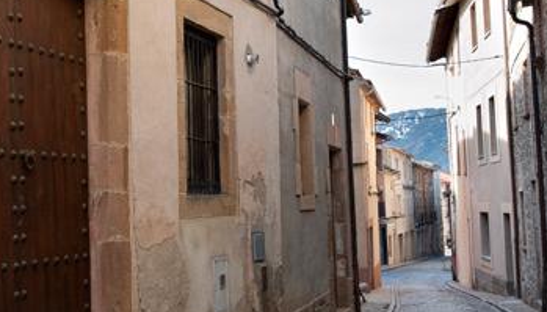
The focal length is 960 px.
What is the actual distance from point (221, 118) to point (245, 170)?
0.66 metres

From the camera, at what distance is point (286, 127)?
1054cm

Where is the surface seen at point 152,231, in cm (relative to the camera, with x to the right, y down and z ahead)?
(-84, 52, 664)

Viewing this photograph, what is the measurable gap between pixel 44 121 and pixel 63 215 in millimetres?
617

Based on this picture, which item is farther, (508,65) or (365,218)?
(365,218)

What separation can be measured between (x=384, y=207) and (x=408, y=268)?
386 cm

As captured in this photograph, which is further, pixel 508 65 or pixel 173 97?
pixel 508 65

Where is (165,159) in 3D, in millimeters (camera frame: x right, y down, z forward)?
(-788, 23, 6943)

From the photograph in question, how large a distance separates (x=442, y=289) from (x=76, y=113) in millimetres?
20405

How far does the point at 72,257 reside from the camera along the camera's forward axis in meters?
5.97

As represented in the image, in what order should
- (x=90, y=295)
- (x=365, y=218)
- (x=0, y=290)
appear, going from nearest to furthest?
(x=0, y=290)
(x=90, y=295)
(x=365, y=218)

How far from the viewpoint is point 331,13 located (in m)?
14.2

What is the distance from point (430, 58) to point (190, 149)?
21.8 m

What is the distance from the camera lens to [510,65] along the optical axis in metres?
17.4

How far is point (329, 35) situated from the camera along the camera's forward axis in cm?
1403

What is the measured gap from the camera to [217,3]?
324 inches

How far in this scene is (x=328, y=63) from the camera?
13.5 metres

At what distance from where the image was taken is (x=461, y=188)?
26.9 meters

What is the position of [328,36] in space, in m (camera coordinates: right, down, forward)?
(0.78, -1.71, 13.87)

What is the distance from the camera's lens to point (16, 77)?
5.37 meters

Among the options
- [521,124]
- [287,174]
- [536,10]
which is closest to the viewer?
[287,174]

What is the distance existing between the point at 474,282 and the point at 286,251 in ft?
50.5

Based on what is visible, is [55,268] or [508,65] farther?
[508,65]
